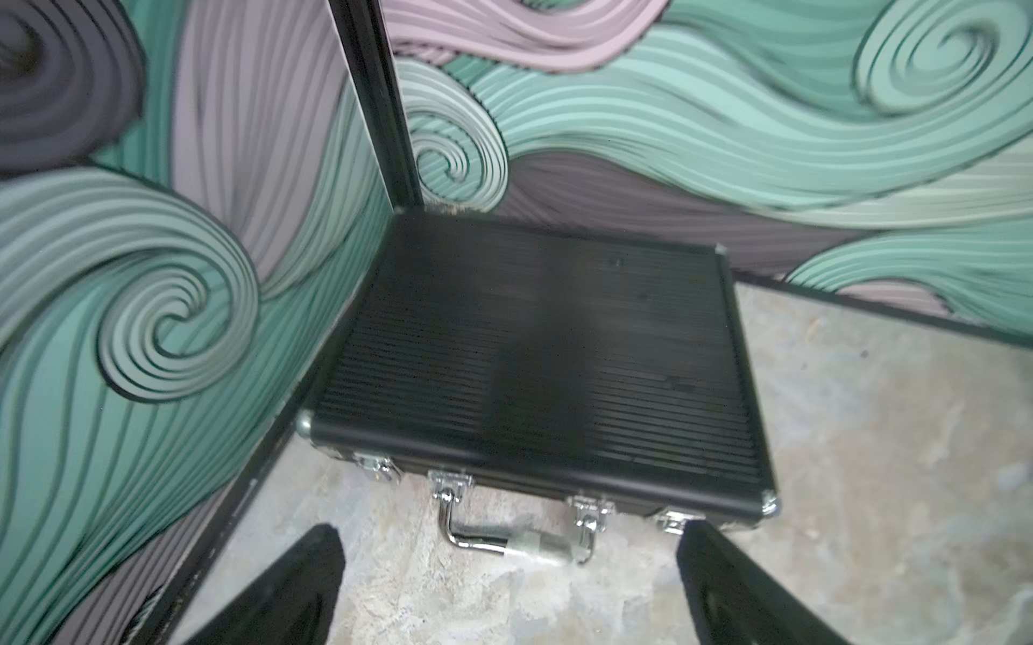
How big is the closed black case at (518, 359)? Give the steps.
Real span ≈ 28.6 cm
Opposite edges: (340, 335), (756, 392)
Span in pixels = √((756 - 340)² + (392 - 335)²) = 420 px
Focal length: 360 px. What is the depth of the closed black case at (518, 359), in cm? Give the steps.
Distance from the camera = focal length × real span / span in pixels = 360 × 28.6 / 420 = 24.5 cm
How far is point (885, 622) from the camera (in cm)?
22.5
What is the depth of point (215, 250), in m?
0.24
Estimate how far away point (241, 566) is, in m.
0.25
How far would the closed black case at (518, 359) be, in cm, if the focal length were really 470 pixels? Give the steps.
Distance from the camera = focal length × real span / span in pixels = 470 × 28.6 / 420 = 32.0 cm
